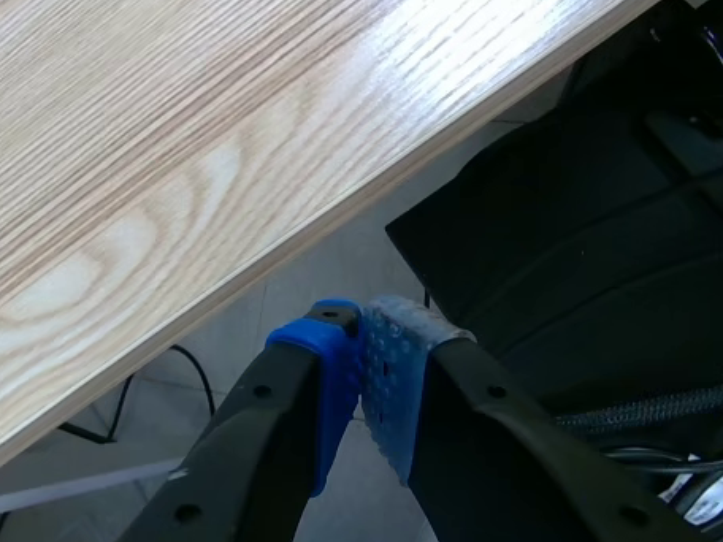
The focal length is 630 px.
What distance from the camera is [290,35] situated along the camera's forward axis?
0.179 metres

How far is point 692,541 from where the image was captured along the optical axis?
0.063 m

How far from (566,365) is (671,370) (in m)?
0.052

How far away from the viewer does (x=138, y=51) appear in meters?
0.187

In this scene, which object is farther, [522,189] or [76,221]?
[522,189]

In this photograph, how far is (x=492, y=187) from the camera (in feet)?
1.244

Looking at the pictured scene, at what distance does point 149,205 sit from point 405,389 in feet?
0.346

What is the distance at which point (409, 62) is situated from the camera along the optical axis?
17.2 centimetres

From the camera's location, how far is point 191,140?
0.587 ft

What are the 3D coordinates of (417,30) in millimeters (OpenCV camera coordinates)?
(15, -65, 173)

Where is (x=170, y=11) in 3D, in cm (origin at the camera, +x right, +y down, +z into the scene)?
(-5.8, -7.9, 18.8)

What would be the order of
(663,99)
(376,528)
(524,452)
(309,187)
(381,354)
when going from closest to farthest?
1. (524,452)
2. (381,354)
3. (309,187)
4. (663,99)
5. (376,528)

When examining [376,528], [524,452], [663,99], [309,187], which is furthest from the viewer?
[376,528]

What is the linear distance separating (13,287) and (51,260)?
1.5 centimetres

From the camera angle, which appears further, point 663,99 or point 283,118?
point 663,99

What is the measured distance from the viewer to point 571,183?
36.8cm

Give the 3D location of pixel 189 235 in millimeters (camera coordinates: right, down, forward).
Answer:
(-49, -10, 174)

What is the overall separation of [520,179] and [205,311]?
0.253 metres

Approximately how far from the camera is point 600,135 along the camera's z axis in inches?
14.53

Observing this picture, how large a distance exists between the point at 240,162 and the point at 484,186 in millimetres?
232

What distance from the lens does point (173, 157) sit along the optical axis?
179 millimetres
